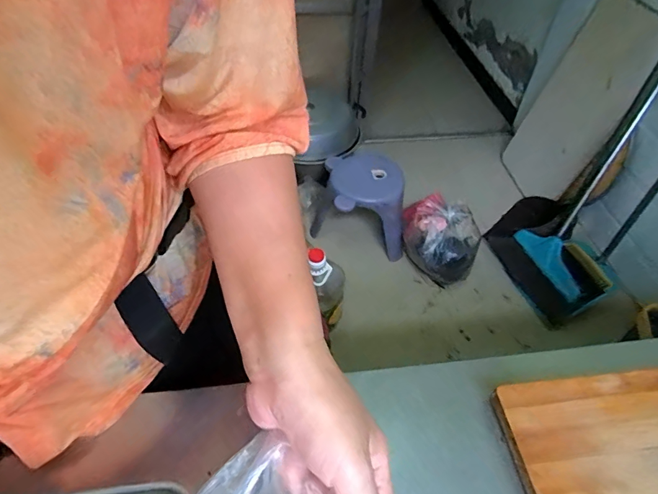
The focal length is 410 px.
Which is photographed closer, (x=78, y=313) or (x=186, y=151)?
(x=78, y=313)

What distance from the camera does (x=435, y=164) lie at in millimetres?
1789

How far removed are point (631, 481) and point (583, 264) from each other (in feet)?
3.58

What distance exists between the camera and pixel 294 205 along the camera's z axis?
0.30 metres

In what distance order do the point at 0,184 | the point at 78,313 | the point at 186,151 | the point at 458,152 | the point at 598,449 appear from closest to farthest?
the point at 0,184 → the point at 78,313 → the point at 186,151 → the point at 598,449 → the point at 458,152

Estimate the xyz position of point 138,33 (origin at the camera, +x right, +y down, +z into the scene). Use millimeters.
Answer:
(-82, -92, 178)

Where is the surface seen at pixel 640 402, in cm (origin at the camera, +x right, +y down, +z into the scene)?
(26.8, 13.3, 35.5)

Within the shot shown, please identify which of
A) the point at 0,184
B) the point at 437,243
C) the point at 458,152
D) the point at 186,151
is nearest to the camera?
the point at 0,184

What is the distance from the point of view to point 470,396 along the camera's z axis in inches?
14.88

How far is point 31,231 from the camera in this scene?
170 mm

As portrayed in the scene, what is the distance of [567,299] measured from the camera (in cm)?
122.8

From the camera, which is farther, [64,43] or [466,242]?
[466,242]

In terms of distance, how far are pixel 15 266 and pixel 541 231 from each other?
1.37 meters

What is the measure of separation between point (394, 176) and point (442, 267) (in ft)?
1.05

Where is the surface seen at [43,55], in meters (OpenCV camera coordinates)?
(-0.104, -0.070, 0.151)

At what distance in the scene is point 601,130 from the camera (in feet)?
3.93

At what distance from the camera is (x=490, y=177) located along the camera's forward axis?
163.9 centimetres

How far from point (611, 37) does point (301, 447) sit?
4.553ft

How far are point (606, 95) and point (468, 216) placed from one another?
19.57 inches

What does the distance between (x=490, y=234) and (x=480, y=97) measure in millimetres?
798

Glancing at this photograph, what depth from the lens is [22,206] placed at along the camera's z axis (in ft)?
0.53

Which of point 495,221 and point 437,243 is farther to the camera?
point 495,221

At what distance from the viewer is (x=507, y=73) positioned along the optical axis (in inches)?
68.07
